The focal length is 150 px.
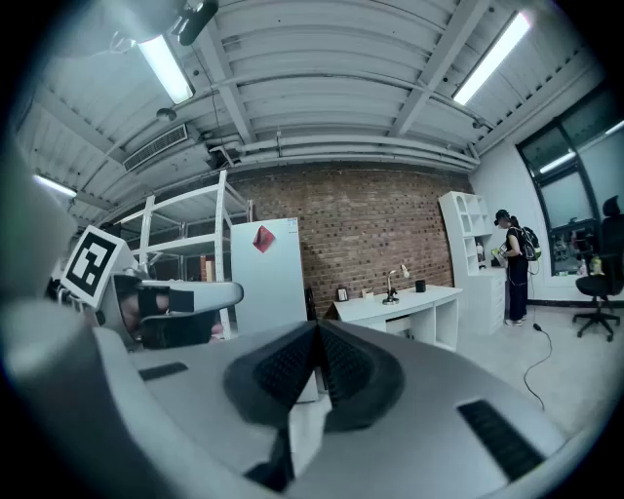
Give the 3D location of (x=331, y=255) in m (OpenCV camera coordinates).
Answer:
(0.181, 0.088, 1.661)

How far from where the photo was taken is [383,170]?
73.47 inches

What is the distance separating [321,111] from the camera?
1.40 m

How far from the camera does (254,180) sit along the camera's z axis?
174.9 centimetres

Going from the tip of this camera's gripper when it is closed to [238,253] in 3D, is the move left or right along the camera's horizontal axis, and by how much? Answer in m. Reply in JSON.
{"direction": "left", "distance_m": 0.561}

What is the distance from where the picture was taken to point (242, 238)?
3.349 feet

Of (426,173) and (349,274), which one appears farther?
(426,173)

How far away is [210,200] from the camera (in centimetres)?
119.2

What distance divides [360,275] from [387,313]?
667 millimetres

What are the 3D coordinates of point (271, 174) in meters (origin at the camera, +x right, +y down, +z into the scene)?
(-0.583, -0.960, 1.771)

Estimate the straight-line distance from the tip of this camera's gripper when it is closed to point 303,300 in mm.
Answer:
932

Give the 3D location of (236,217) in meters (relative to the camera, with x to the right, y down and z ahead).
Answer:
(-0.973, -0.371, 1.655)

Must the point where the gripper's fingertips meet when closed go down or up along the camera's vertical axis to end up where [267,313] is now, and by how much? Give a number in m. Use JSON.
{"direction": "down", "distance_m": 0.405}

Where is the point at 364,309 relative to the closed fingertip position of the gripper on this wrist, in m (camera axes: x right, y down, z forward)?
(0.423, 0.478, 1.082)

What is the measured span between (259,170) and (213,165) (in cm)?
64.3

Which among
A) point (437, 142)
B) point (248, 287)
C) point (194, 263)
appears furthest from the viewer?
point (437, 142)

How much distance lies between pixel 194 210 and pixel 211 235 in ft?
2.31

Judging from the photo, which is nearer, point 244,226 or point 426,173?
point 244,226

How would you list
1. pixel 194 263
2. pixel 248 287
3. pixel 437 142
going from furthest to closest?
pixel 437 142
pixel 194 263
pixel 248 287

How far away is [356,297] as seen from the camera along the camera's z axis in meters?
1.61

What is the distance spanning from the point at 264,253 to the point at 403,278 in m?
1.62

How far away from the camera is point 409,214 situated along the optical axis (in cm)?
178.6

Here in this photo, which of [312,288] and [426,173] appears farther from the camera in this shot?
[426,173]

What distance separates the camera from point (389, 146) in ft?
5.22

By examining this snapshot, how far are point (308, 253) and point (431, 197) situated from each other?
2.04 metres

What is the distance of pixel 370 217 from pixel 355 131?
4.113 ft

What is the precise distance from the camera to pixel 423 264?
1704 mm
